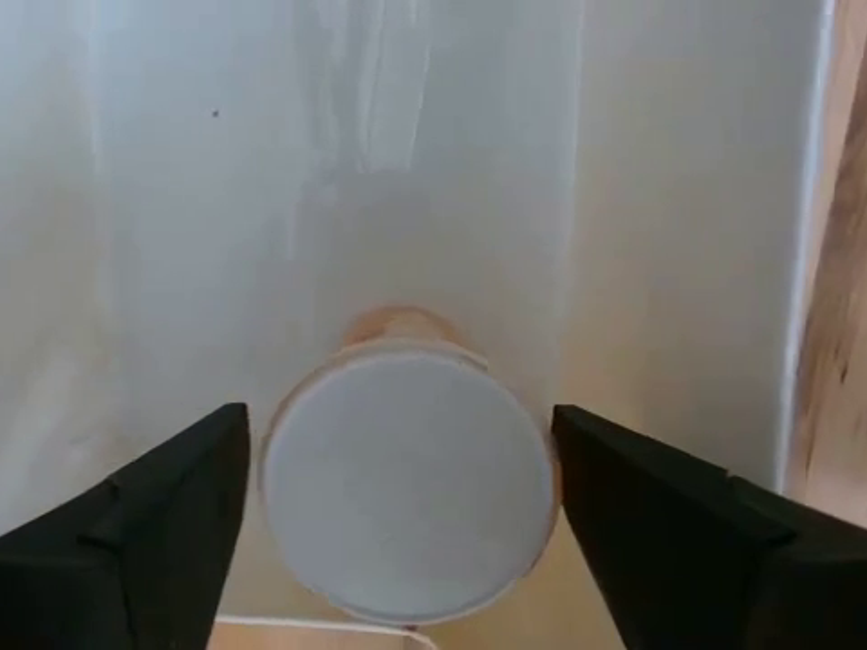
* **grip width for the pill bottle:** 4.2 centimetres.
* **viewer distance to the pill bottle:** 8.3 centimetres.
